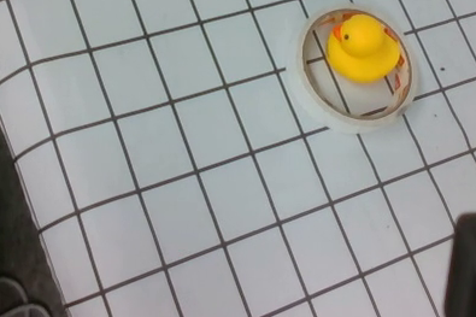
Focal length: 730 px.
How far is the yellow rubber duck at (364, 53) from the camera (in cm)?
50.1
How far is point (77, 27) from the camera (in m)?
0.46
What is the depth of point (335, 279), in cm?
45.4
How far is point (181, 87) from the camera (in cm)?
46.8
